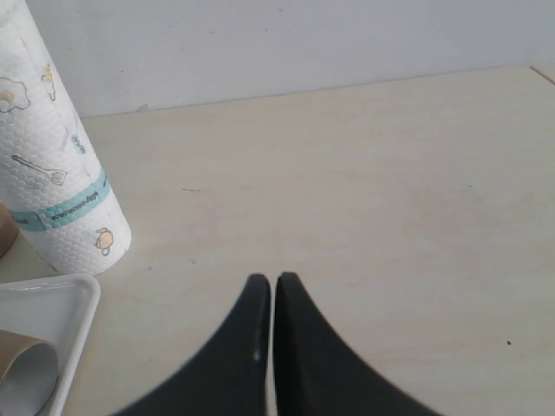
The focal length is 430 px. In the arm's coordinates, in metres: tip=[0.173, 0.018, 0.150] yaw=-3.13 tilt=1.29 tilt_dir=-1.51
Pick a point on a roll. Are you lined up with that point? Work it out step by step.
Roll: at (53, 177)
Going straight down, the gripper lands: below the image
Gap right in the image ≈ -0.184 m
Gap up in the image ≈ 0.198 m
Image right, in the arm's axes = (cos(yaw), sin(yaw)) = (cos(-3.13), sin(-3.13)) = (-1.000, -0.012)
Image up, in the arm's axes = (-sin(yaw), cos(yaw)) = (0.012, -1.000)
Move = gap right * image right + gap up * image up = -0.184 * (-1.000, -0.012) + 0.198 * (0.012, -1.000) = (0.186, -0.196) m
Target = tip + move = (0.173, 0.018) + (0.186, -0.196) = (0.359, -0.178) m
Distance to move = sqrt(0.186^2 + (-0.196)^2) = 0.270 m
Lined up (within 0.02 m)? 0.270 >= 0.02, so no
